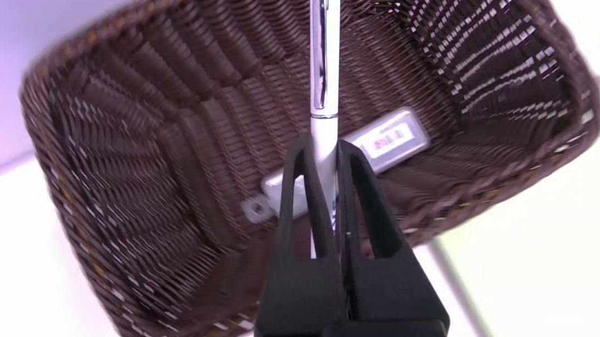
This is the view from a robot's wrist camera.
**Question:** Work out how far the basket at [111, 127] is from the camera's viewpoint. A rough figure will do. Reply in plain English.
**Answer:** Its depth is about 25 cm.

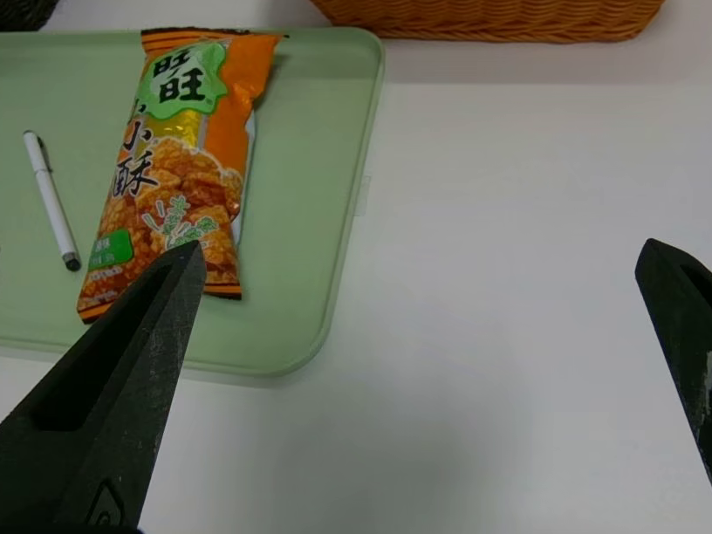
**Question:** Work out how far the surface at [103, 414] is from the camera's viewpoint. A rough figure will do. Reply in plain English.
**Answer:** Its depth is about 7 cm.

